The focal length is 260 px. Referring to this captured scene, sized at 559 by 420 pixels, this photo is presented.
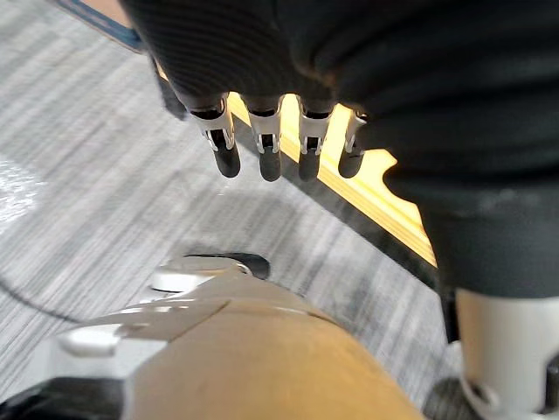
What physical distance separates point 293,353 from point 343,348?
1.36 inches

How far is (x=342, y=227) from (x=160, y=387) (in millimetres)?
583

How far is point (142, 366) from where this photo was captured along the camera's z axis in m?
0.127

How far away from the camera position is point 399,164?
0.061m

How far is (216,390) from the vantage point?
10.5 cm

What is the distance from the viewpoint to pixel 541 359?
0.166 ft

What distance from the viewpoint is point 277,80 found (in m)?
0.076

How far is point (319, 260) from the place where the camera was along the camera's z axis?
2.045 ft

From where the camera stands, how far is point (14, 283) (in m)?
0.478

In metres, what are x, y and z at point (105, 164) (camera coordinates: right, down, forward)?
(-0.379, -0.107, 0.554)

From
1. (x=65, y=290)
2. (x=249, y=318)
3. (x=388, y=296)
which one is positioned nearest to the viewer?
(x=249, y=318)

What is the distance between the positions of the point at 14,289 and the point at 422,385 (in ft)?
2.831

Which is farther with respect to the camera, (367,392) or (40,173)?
(40,173)

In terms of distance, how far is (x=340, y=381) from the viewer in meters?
0.116

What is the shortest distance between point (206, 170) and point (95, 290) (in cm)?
32.3

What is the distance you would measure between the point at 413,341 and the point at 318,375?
0.638m

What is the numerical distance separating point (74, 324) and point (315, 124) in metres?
0.592

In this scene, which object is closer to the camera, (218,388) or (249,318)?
(218,388)

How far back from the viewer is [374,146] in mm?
64

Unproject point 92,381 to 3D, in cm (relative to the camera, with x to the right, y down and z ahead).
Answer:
(-9.3, 7.9, 12.5)

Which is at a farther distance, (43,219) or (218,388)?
(43,219)

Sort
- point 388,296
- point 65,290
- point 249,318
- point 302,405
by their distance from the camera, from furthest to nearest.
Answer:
1. point 388,296
2. point 65,290
3. point 249,318
4. point 302,405

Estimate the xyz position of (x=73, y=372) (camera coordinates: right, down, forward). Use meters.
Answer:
(-0.108, 0.079, 0.133)
